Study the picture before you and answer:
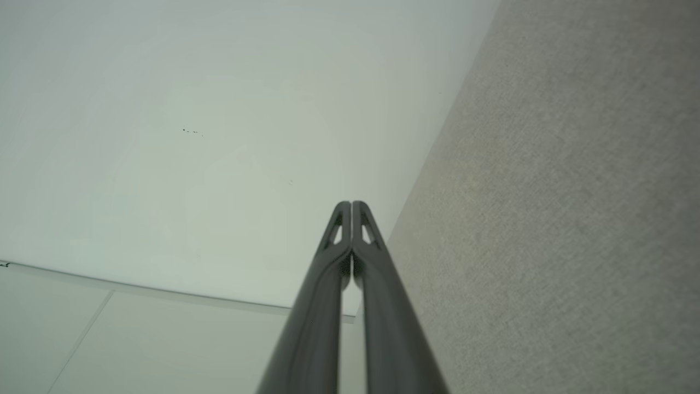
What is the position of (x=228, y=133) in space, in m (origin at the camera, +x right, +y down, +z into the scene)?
(-0.278, -0.138, 0.620)

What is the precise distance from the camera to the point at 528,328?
17.6cm

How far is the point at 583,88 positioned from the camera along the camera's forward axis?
16.6cm

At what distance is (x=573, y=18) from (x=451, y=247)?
216 millimetres

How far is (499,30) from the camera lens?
28.3 cm

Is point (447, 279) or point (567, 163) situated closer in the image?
point (567, 163)

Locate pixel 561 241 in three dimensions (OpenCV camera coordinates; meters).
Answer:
(0.133, 0.030, 0.163)

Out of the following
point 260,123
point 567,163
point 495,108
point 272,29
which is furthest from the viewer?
point 260,123

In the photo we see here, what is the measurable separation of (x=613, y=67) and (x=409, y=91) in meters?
0.440

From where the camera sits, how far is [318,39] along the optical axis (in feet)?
1.698

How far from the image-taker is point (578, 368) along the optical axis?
141 millimetres

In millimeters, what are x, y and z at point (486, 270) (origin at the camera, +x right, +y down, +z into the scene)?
(116, 65, 223)

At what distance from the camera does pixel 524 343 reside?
0.176m

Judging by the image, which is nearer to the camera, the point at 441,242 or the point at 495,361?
the point at 495,361

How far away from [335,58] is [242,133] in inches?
10.72

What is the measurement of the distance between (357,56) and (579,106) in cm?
44.4

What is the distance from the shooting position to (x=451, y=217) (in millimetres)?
300

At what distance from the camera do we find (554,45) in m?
0.197

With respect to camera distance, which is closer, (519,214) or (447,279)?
(519,214)

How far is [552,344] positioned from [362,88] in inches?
20.64

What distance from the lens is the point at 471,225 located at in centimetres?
25.7

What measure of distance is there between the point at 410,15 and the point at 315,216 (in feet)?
1.696

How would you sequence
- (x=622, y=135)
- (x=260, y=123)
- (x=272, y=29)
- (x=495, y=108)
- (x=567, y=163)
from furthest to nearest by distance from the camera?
(x=260, y=123), (x=272, y=29), (x=495, y=108), (x=567, y=163), (x=622, y=135)
